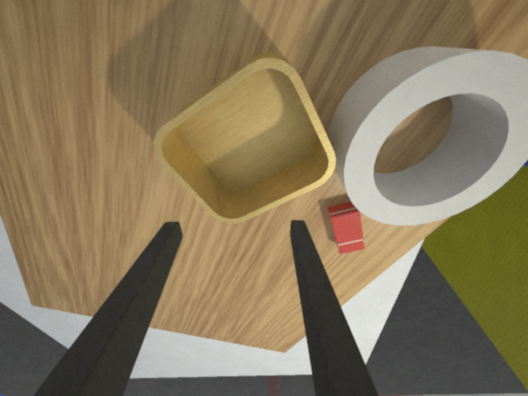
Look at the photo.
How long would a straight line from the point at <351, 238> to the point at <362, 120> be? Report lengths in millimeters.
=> 134
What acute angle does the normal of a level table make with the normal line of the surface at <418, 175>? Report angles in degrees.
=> 90
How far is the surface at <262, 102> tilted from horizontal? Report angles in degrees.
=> 0
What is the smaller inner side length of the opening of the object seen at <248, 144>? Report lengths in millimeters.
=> 78
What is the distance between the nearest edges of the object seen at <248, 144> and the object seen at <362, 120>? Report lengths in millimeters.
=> 5
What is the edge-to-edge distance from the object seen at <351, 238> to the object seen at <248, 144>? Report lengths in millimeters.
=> 58
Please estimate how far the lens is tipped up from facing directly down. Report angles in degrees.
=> 36
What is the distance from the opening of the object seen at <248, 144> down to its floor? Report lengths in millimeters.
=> 40
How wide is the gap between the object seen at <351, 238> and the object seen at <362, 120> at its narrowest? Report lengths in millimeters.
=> 14
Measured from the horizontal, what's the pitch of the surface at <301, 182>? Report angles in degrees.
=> 90
